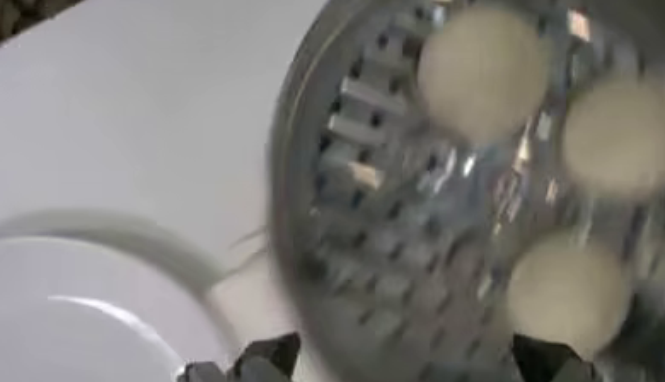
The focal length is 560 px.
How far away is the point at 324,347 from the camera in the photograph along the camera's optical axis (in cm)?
31.3

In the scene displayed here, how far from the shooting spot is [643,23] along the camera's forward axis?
1.093ft

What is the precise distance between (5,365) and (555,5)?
489 mm

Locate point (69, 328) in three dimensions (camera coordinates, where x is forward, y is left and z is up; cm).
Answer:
(46.4, 21.1, -11.1)

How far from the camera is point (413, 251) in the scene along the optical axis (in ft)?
1.11

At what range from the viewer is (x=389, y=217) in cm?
33.7

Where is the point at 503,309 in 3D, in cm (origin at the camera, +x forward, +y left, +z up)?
(33.9, -10.8, -7.4)

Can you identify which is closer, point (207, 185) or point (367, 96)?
point (367, 96)

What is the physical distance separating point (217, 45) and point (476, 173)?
0.815 feet

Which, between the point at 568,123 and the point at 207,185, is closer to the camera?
the point at 568,123

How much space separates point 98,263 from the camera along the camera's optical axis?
0.45 m

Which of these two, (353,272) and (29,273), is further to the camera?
(29,273)

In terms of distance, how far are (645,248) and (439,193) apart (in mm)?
146

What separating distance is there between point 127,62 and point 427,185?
273mm

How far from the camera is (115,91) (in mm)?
465

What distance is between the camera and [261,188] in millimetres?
477

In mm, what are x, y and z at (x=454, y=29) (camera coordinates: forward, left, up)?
(329, -73, 95)

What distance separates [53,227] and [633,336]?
437 mm

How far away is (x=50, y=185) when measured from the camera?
18.28 inches

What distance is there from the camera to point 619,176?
0.32 metres

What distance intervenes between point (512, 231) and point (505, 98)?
0.08 metres
